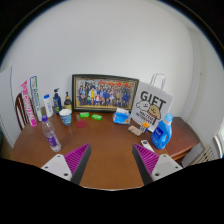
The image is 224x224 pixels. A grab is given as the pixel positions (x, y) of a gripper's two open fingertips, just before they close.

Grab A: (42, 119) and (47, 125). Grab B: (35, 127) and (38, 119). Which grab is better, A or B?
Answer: A

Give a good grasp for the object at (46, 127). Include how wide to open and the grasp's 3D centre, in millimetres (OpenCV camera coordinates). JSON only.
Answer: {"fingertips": [[41, 124], [49, 120]], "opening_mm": 50, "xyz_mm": [-307, 49, 311]}

